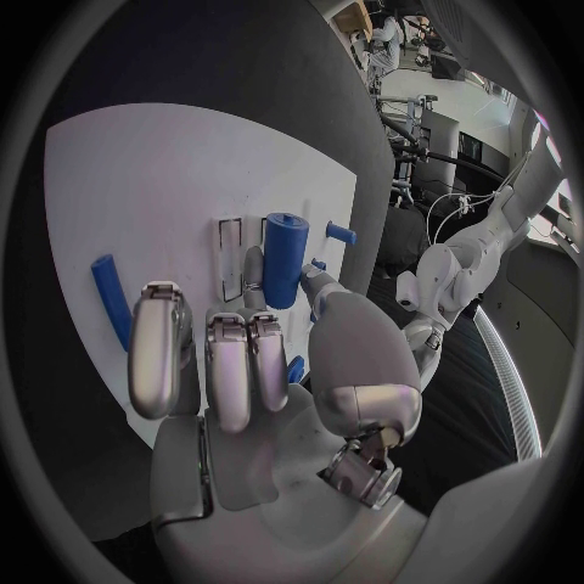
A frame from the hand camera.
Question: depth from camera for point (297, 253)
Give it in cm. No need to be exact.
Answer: 11 cm or so.

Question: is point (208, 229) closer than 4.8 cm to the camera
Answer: Nope.

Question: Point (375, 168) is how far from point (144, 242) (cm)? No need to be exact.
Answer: I get 48 cm.

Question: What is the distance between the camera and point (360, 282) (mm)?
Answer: Close to 526 mm.

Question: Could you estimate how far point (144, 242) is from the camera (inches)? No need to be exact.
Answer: Around 3 in.

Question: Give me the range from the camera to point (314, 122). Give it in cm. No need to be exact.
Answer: Point (314, 122) sits about 16 cm away.

